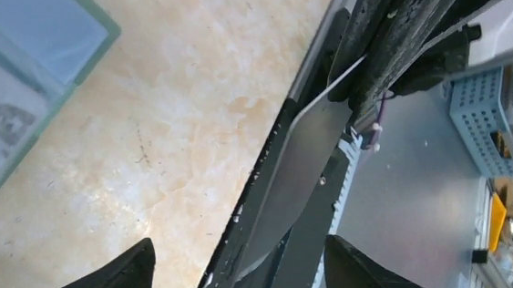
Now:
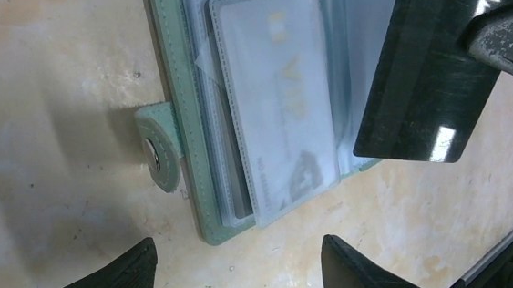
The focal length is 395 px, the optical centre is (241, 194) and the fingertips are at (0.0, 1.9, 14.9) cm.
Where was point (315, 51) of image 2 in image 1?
out of view
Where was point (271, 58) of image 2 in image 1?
out of view
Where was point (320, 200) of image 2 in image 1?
[63, 127]
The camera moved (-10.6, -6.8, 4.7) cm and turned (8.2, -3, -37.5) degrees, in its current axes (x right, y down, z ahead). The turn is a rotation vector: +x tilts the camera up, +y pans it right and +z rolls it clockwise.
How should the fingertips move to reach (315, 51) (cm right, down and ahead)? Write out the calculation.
In image 1: out of view, so can't triangulate
Depth ≈ 17.2 cm
Right of the camera = (x - centre x) * depth / focal length = (315 - 241) * 17.2 / 395 = 3.2 cm
Down from the camera = (y - centre y) * depth / focal length = (51 - 194) * 17.2 / 395 = -6.2 cm
From the fingertips = (right, down, depth) - fingertips = (3.2, -6.2, 17.2) - (0.0, 1.9, 14.9) = (3.2, -8.1, 2.3) cm
Would the fingertips close on that exact spot? no
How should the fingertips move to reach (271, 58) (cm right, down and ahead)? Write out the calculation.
In image 1: out of view, so can't triangulate
Depth ≈ 15.6 cm
Right of the camera = (x - centre x) * depth / focal length = (271 - 241) * 15.6 / 395 = 1.2 cm
Down from the camera = (y - centre y) * depth / focal length = (58 - 194) * 15.6 / 395 = -5.4 cm
From the fingertips = (right, down, depth) - fingertips = (1.2, -5.4, 15.6) - (0.0, 1.9, 14.9) = (1.2, -7.3, 0.7) cm
Would the fingertips close on that exact spot? no
